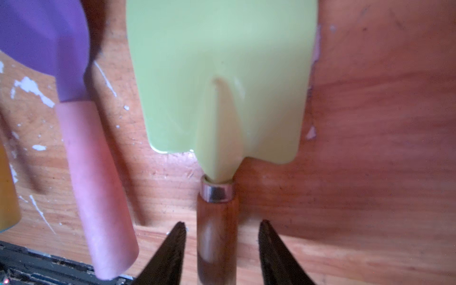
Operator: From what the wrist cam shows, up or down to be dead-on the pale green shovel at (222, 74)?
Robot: It has to go up to point at the pale green shovel at (222, 74).
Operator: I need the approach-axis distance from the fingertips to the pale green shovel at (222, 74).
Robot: Estimated 14 millimeters.
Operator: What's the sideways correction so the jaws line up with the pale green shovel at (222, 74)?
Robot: Looks like 1 millimeter left.
